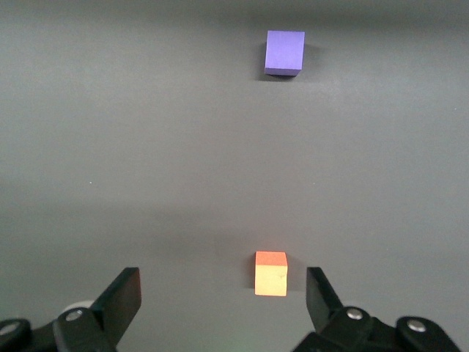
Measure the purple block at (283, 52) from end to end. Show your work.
Actual size ≈ 6.1 cm
Opposite edges: (266, 51), (302, 54)
Size in pixels = √((302 - 266)² + (54 - 51)²) = 36 px
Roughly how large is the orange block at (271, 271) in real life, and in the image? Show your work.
Actual size ≈ 8.3 cm
Opposite edges: (271, 251), (271, 295)
Size in pixels = 295 - 251 = 44 px
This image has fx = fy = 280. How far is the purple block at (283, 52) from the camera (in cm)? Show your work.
Depth = focal length · actual size / size in pixels = 280 · 6.1 / 36 = 47.4 cm
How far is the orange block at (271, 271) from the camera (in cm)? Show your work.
Depth = focal length · actual size / size in pixels = 280 · 8.3 / 44 = 52.8 cm
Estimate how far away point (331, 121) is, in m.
0.541
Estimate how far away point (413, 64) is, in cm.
51.3
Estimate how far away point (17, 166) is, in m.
0.606
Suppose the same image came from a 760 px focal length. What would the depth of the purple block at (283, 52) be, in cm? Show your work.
Depth = focal length · actual size / size in pixels = 760 · 6.1 / 36 = 128.8 cm
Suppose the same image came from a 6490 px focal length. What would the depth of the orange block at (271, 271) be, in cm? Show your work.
Depth = focal length · actual size / size in pixels = 6490 · 8.3 / 44 = 1224.3 cm
